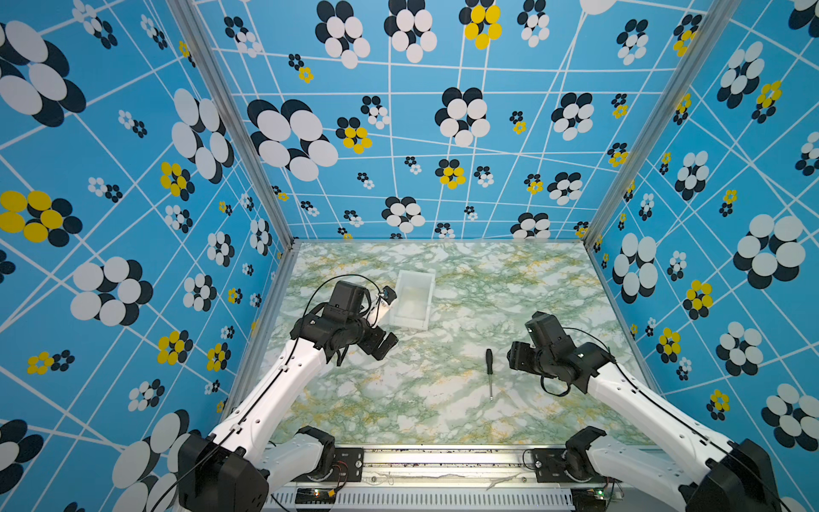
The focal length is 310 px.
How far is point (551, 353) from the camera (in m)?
0.639
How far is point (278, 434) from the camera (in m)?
0.798
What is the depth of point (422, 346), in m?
0.951
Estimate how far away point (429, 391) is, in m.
0.865
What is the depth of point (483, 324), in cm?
100.4
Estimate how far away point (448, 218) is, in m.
1.195
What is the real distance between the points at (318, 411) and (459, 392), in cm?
38.3
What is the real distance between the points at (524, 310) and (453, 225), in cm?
41.9
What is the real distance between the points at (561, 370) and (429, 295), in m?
0.466
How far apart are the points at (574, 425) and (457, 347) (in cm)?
35.7
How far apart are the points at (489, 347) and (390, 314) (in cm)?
31.4
